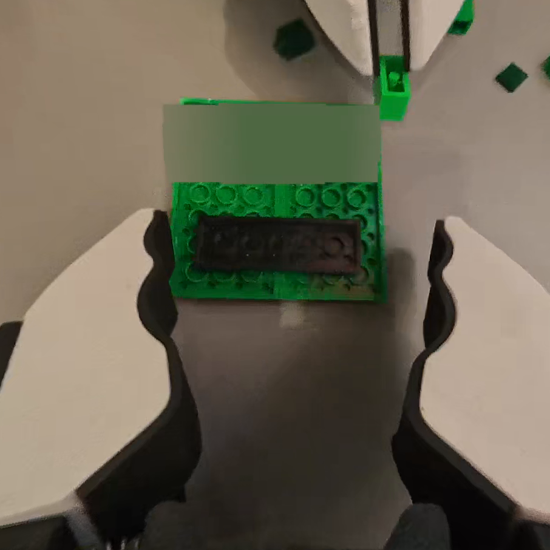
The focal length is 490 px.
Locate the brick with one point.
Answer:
(392,95)

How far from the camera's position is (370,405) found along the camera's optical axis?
0.471 ft

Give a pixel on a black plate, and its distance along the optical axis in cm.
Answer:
[276, 246], 14.3 cm

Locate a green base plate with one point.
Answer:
[222,275]

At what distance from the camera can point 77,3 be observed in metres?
0.167

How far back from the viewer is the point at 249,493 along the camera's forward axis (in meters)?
0.138

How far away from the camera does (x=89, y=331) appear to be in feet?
0.289

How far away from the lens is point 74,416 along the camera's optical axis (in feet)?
0.241

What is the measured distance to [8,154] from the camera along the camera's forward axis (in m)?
0.155

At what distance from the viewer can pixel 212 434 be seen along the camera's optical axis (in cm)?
14.1

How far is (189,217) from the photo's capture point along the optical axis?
0.492 ft

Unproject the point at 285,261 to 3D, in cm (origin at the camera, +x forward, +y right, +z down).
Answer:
(14.2, 0.3, -0.4)

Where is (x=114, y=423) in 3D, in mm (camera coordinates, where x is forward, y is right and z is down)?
(72, -23, 21)
